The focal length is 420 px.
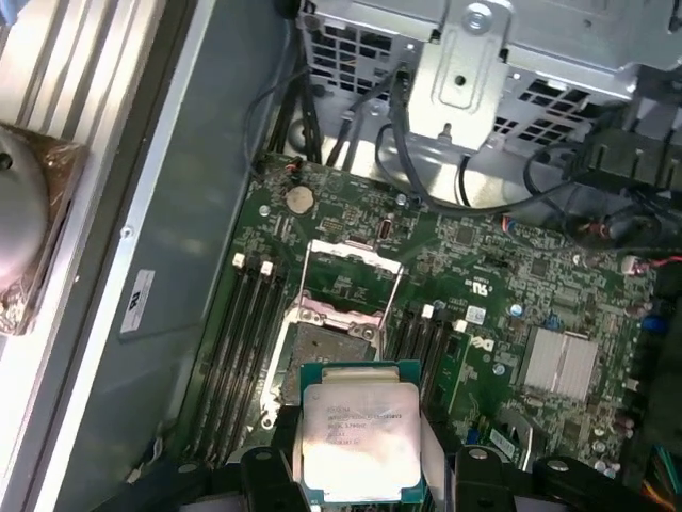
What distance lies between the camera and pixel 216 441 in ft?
0.981

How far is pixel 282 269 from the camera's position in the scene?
29.2 centimetres

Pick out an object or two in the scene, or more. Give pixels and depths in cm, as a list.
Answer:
- cpu [361, 437]: 15.2 cm
- cover [354, 253]: 30.8 cm

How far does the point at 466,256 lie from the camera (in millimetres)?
308

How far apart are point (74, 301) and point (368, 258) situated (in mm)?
192

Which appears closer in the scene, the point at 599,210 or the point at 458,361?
the point at 458,361

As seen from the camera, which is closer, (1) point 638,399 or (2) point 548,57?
(2) point 548,57

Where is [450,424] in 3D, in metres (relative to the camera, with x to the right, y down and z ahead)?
(0.036, 0.053, 0.136)

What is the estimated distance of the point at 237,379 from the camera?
0.991 ft

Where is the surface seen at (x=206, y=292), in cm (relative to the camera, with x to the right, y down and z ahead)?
(-9.2, 2.2, 29.5)

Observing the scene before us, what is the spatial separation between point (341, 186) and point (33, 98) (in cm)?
26.7

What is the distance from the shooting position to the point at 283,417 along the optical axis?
0.144 m

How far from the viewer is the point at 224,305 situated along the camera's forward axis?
30.8cm

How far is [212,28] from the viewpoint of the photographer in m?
0.174

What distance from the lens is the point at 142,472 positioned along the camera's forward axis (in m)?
0.268

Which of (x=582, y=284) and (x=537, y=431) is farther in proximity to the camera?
(x=582, y=284)

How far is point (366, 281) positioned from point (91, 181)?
0.236 m
